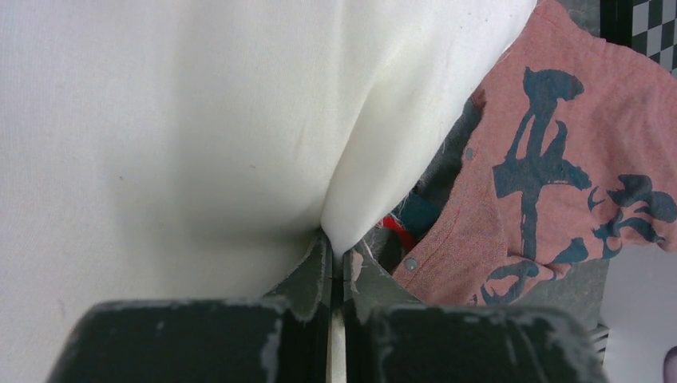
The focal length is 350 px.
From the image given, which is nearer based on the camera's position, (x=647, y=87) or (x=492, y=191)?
(x=492, y=191)

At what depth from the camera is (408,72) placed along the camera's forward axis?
12.7 centimetres

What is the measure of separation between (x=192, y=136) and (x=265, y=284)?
6.6cm

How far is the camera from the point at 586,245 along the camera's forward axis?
1.542 feet

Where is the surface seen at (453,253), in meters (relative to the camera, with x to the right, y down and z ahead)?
(0.106, 0.059, 0.331)

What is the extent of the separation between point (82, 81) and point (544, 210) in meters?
0.491

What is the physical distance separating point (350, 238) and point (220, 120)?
59mm

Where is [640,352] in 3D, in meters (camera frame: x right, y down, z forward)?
(0.544, 0.293, 0.627)

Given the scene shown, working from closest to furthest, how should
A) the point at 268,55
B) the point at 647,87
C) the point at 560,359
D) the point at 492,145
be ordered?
the point at 560,359, the point at 268,55, the point at 492,145, the point at 647,87

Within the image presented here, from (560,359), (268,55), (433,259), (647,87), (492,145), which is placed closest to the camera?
(560,359)

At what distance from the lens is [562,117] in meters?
0.457

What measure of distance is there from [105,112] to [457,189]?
293 mm

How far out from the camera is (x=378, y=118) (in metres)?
0.126

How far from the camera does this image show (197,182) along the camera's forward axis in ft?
0.395

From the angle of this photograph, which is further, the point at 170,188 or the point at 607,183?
the point at 607,183

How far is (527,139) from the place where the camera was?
1.437ft

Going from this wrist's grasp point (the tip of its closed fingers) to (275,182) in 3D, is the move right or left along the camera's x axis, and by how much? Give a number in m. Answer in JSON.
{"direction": "left", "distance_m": 0.022}

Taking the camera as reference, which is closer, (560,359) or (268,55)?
(560,359)

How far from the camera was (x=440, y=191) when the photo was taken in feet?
1.134

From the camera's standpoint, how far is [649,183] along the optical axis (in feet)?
1.530

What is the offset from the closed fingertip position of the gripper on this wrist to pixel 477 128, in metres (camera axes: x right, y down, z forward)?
(0.147, -0.088, 0.224)

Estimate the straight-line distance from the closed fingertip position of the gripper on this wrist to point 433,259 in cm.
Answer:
20.1

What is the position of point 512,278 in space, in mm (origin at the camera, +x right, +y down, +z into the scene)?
(204, 104, 415)

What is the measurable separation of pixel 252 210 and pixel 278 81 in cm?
4.6

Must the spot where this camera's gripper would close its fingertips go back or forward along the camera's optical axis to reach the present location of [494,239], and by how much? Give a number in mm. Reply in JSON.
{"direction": "forward", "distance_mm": 202}

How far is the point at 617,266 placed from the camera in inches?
24.90

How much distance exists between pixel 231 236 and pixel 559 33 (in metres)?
0.481
